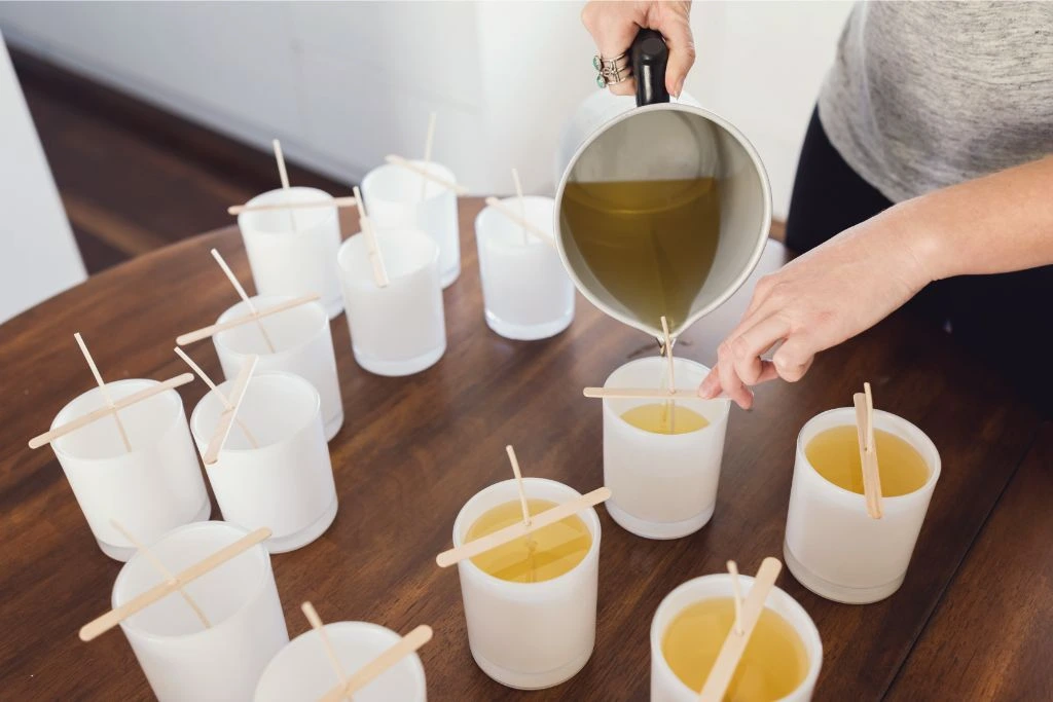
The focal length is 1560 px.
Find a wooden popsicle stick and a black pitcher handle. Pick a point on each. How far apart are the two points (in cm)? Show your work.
Wooden popsicle stick: pixel (171, 584), depth ≈ 80.7 cm
Black pitcher handle: pixel (650, 68), depth ≈ 89.9 cm
Gap across the image ≈ 38.2 cm
Depth gap = 89.9 - 80.7 = 9.2 cm
Total distance = sqrt(gap across the image^2 + depth gap^2) = sqrt(38.2^2 + 9.2^2) = 39.3 cm
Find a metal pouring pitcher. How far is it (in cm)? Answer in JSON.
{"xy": [670, 162], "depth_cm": 94.3}
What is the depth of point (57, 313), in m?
1.11
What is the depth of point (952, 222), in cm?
86.0
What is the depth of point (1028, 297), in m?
1.06
